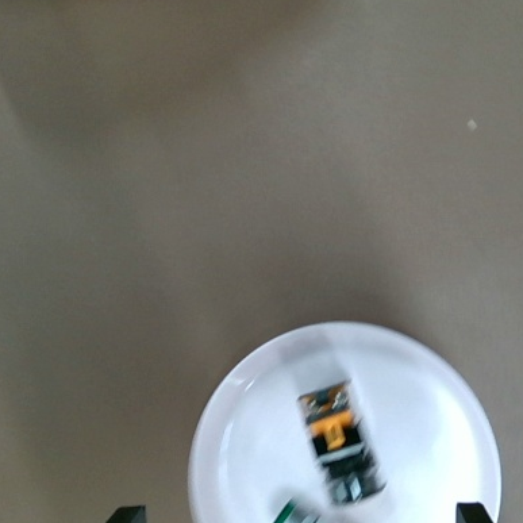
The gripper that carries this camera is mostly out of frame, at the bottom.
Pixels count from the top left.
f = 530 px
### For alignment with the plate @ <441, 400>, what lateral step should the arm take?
74mm to the right

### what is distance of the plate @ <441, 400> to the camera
about 309mm

